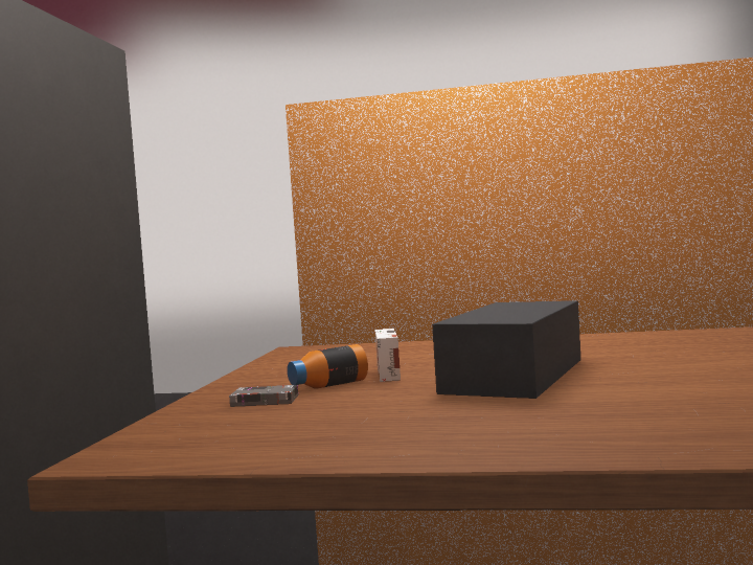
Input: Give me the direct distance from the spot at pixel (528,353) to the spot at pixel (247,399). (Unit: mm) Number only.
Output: 326
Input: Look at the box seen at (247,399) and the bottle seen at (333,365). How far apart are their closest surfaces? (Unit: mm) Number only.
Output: 12
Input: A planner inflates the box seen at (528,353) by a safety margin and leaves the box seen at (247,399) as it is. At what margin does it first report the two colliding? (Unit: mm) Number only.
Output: 168
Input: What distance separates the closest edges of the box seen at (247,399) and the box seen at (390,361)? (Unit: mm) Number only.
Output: 113
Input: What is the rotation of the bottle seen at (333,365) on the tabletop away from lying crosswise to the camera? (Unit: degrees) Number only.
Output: 32
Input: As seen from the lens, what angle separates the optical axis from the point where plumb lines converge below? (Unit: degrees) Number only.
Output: 87
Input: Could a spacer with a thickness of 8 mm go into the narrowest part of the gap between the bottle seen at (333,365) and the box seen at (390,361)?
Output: yes
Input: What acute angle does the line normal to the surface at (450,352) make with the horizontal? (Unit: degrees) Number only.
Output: 0
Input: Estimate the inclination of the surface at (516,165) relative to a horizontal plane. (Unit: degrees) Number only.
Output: 90
